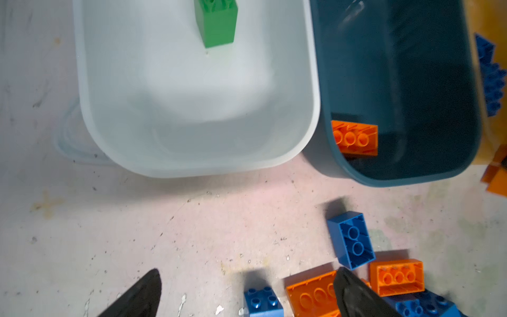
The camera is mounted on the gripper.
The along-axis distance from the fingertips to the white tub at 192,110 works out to 13.2 cm.
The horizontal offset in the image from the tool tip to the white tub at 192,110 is 5.4 cm to the left.
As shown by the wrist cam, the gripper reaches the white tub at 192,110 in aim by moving up.
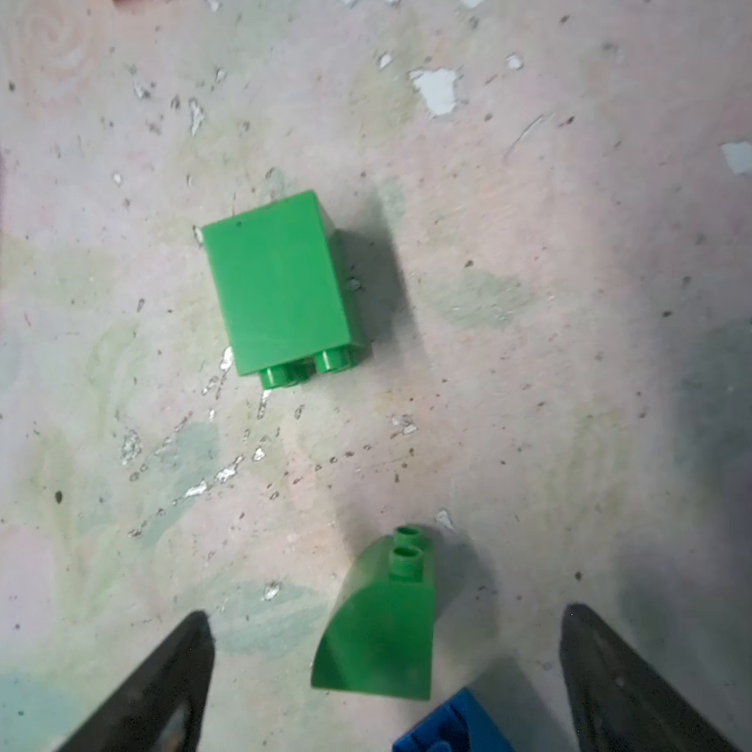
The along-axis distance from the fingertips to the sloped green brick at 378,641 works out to 1.0 cm.
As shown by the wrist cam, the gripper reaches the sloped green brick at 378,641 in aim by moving down.
